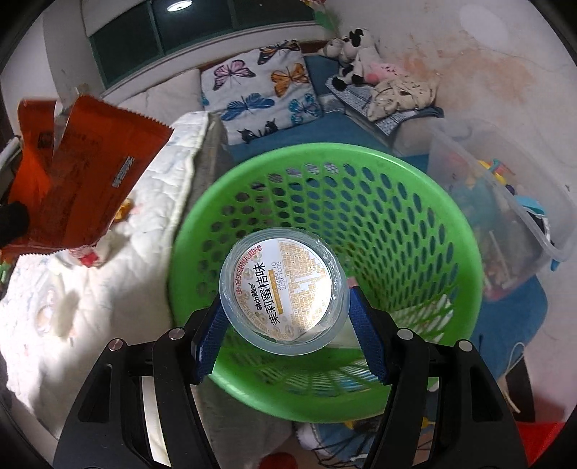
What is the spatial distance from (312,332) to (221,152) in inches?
13.94

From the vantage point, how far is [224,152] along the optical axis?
38.4 centimetres

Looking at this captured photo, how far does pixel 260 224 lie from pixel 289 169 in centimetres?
7.7

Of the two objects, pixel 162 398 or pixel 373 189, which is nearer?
pixel 162 398

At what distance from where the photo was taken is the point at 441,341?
121 millimetres

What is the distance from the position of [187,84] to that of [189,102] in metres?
0.107

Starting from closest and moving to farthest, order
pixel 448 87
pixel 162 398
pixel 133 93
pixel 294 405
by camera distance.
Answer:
pixel 162 398 → pixel 294 405 → pixel 448 87 → pixel 133 93

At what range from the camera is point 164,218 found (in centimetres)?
21.9

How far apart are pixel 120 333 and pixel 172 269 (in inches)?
3.16

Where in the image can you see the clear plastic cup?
(285, 289)

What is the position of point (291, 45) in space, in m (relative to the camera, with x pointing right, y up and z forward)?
(0.005, 0.949, 0.831)

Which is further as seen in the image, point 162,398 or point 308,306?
point 308,306

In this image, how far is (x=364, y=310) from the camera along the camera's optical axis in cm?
9.2

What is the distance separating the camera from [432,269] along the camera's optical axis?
0.201m

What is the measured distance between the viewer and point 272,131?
3.331 feet

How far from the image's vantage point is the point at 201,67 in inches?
33.37

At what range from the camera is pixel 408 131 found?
64.7 centimetres

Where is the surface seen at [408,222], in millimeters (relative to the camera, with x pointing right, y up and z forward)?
(139, 12, 237)
